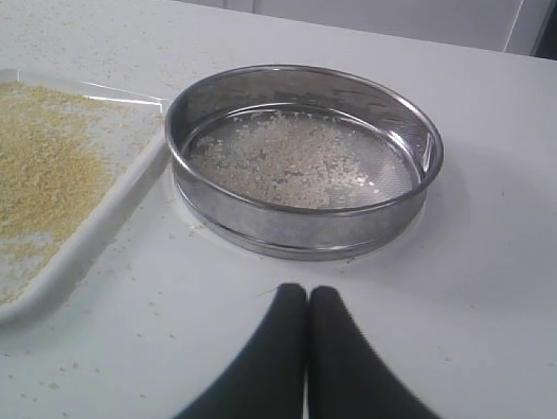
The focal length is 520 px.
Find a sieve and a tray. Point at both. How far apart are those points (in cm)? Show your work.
Sieve: at (303, 163), depth ≈ 42.9 cm
Tray: at (124, 122), depth ≈ 45.6 cm
Difference across the image ≈ 16.0 cm
Depth difference = 45.6 − 42.9 = 2.7 cm
Total distance = √(difference across the image² + depth difference²) = √(16.0² + 2.7²) = 16.2 cm
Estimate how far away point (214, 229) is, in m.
0.35
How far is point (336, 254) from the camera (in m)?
0.34
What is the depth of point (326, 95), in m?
0.49
